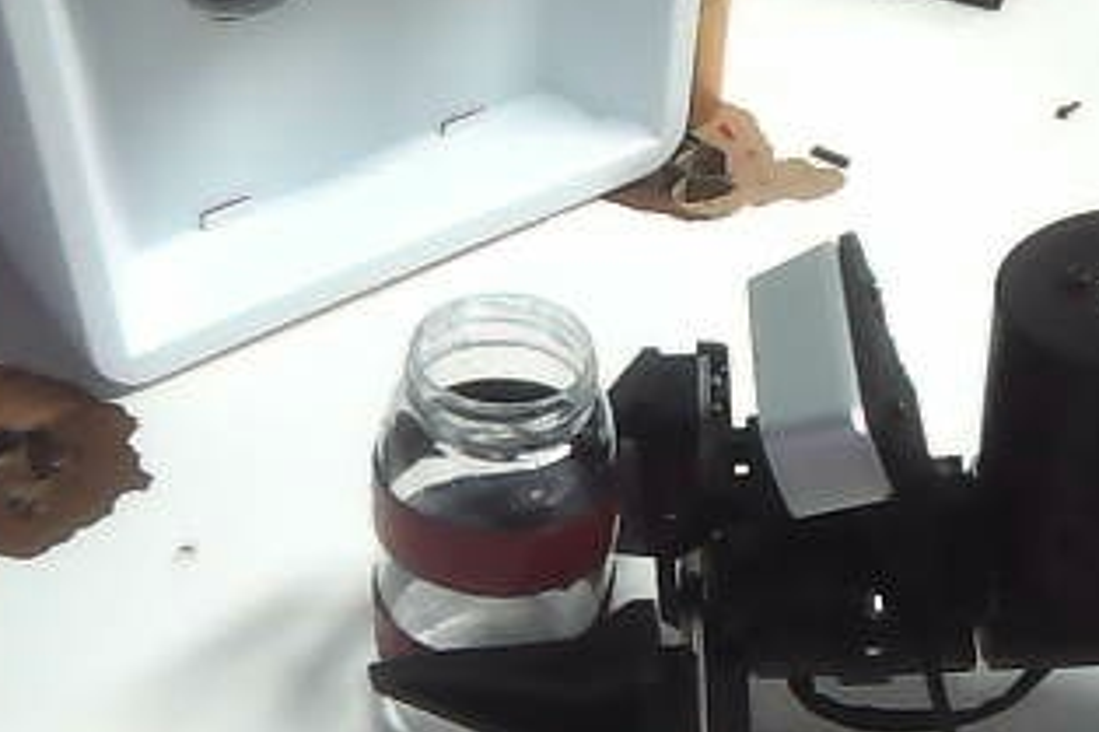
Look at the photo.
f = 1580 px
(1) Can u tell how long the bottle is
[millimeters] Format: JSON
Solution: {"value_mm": 85}
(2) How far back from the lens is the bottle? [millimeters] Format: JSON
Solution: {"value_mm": 366}
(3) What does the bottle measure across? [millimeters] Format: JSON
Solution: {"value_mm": 55}
